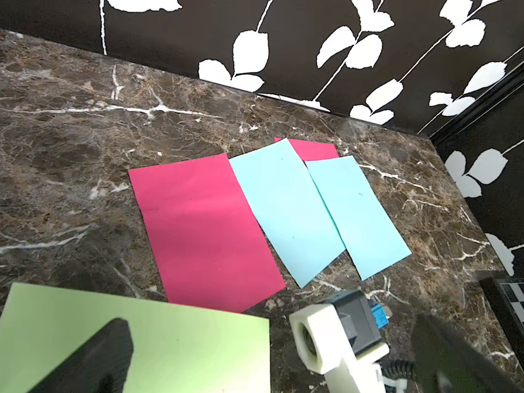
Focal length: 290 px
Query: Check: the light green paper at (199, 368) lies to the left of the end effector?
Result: Yes
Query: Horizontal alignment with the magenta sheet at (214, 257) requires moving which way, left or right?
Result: Left
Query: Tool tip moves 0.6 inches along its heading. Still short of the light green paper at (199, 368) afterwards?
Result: Yes
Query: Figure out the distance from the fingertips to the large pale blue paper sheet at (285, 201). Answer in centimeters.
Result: 37.8 centimeters
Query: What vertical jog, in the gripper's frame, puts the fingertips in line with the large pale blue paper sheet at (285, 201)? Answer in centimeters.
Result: Down: 17.5 centimeters
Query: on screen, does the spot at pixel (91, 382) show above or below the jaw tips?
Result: Below
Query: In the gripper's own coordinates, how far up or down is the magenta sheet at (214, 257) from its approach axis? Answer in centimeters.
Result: Down: 17.6 centimeters
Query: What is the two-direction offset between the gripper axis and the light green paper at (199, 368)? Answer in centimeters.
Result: Left: 3.6 centimeters, down: 7.1 centimeters
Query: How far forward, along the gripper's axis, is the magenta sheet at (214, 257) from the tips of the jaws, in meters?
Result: 0.216 meters
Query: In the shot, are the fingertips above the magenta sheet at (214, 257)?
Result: No
